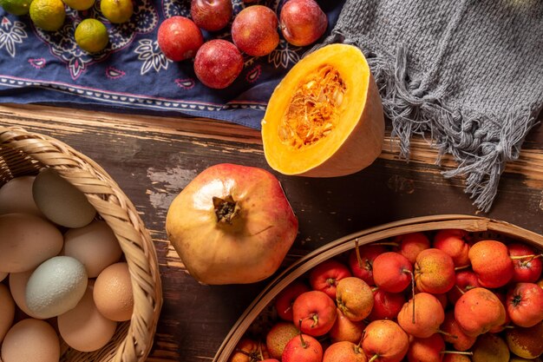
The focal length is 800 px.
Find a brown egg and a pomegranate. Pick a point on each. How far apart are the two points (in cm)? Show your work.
Brown egg: at (86, 325), depth ≈ 61.9 cm
Pomegranate: at (232, 224), depth ≈ 60.2 cm
Gap across the image ≈ 13.9 cm
Depth gap = 61.9 - 60.2 = 1.7 cm
Distance = √(gap across the image² + depth gap²) = √(13.9² + 1.7²) = 14.0 cm
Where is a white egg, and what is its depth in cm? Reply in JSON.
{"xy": [55, 286], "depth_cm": 59.5}
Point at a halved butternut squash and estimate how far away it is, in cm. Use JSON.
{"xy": [324, 115], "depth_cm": 65.2}
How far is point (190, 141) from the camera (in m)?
0.709
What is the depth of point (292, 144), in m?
0.656
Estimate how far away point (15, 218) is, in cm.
61.8
